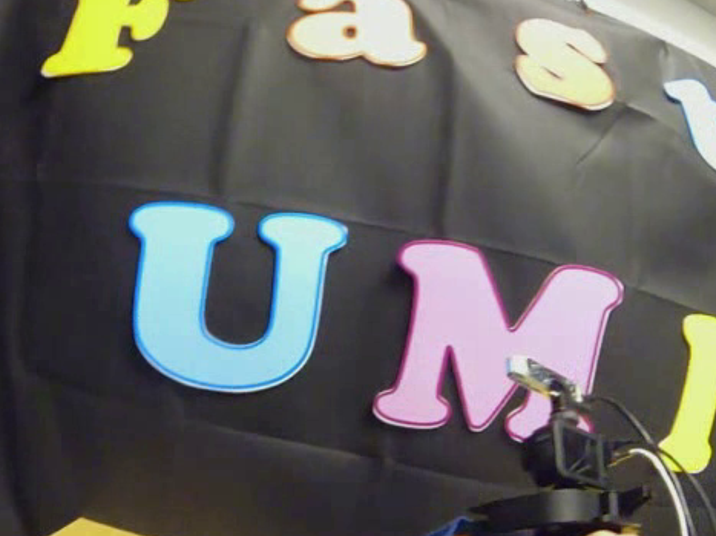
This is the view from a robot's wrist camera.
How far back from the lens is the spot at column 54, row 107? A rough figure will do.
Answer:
Along the camera's viewing axis, the spot at column 54, row 107 is 74 cm out.
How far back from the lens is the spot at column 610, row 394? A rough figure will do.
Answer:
Along the camera's viewing axis, the spot at column 610, row 394 is 71 cm out.
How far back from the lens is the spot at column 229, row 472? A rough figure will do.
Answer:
Along the camera's viewing axis, the spot at column 229, row 472 is 70 cm out.
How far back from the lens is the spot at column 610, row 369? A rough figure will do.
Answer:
Along the camera's viewing axis, the spot at column 610, row 369 is 71 cm out.
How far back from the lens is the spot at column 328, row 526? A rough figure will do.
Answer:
Along the camera's viewing axis, the spot at column 328, row 526 is 70 cm out.
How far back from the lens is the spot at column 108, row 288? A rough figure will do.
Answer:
Along the camera's viewing axis, the spot at column 108, row 288 is 72 cm out.
